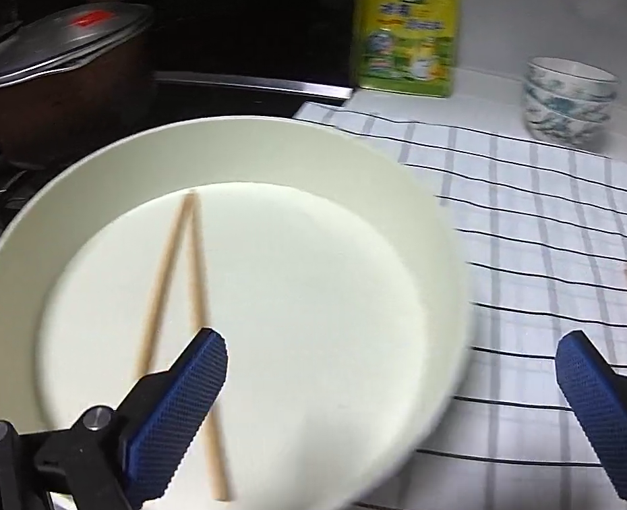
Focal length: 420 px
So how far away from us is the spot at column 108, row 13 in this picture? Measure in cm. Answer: 28.7 centimeters
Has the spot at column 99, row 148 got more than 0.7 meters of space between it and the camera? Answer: no
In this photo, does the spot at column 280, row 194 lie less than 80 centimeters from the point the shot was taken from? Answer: yes
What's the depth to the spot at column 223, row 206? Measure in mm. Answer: 320 millimeters
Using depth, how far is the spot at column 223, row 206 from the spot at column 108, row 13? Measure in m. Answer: 0.206 meters
